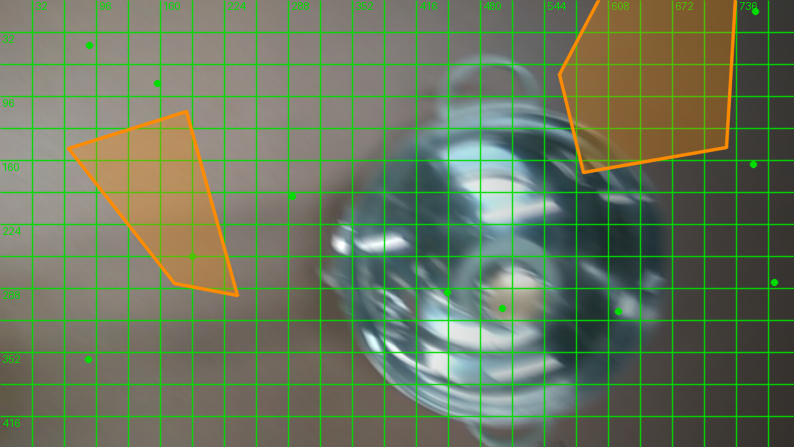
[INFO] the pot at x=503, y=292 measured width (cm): 24.9
